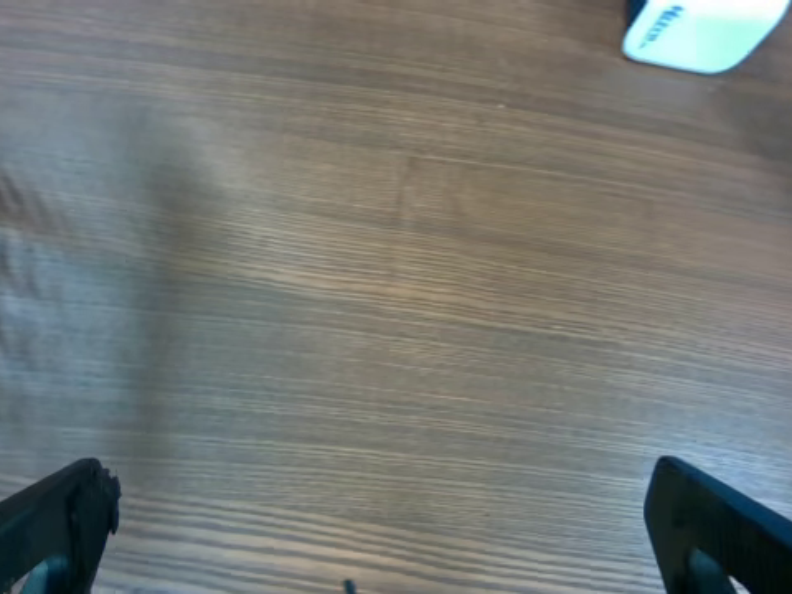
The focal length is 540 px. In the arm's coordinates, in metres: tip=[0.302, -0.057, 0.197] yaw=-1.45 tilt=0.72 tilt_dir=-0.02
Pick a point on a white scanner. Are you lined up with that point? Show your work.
White scanner: at (697, 35)
Spot straight below the gripper: (331, 455)
Gap right in the image ≈ 0.235 m
Gap up in the image ≈ 0.273 m
Image right, in the arm's axes = (cos(yaw), sin(yaw)) = (cos(-1.45), sin(-1.45)) = (0.121, -0.993)
Image up, in the arm's axes = (-sin(yaw), cos(yaw)) = (0.993, 0.121)
Move = gap right · image right + gap up · image up = 0.235 · (0.121, -0.993) + 0.273 · (0.993, 0.121) = (0.300, -0.200) m
New position = tip + move = (0.302, -0.057) + (0.300, -0.200) = (0.602, -0.257) m
Length of the move = √(0.300² + (-0.200)²) = 0.361 m
Lined up (within 0.02 m)? 0.361 ≥ 0.02, so no
